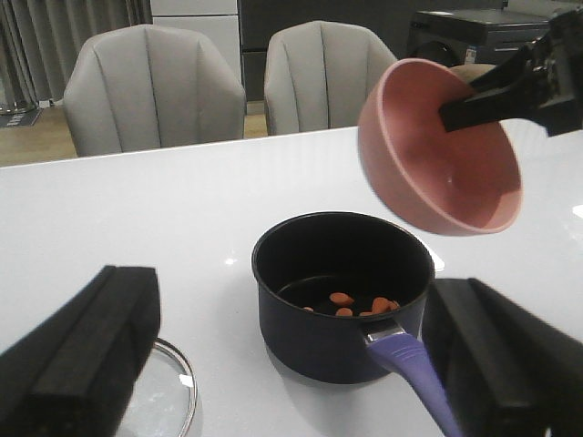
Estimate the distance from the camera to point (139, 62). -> Approx. 119.1cm
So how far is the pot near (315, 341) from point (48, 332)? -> Approx. 30.7cm
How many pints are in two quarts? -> four pints
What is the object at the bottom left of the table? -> a clear lid with a metal rim
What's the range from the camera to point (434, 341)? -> Approx. 9.5cm
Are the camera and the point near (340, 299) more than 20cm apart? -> Yes
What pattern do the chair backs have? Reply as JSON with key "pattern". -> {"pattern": "vertical channels"}
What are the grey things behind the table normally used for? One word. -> sitting
